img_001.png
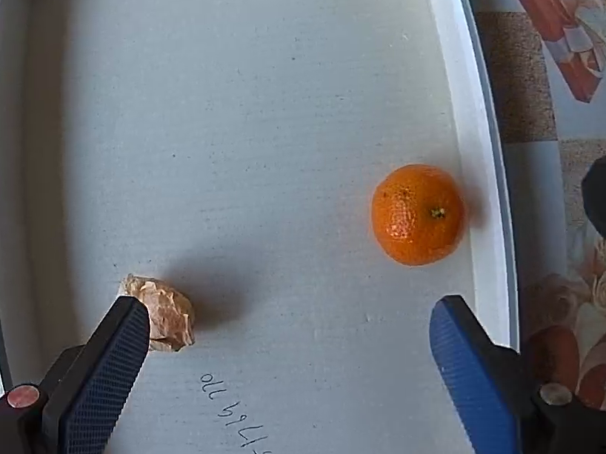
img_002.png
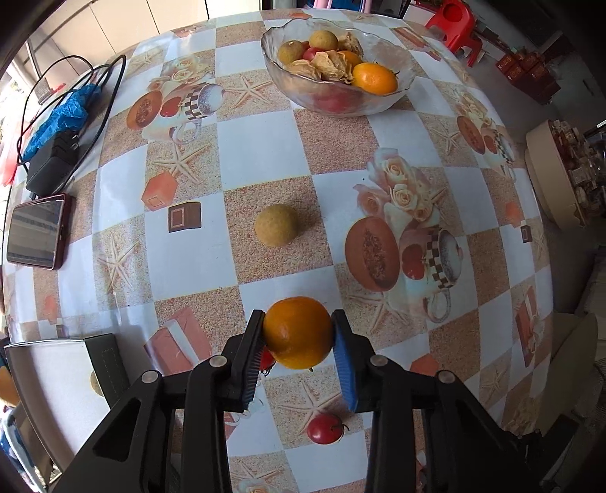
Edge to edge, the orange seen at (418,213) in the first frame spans 3 centimeters.
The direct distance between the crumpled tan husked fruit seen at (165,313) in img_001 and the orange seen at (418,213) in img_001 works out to 10 centimeters.
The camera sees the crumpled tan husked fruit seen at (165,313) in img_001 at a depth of 15 centimeters.
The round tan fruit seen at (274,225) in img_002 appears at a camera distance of 13 centimeters.
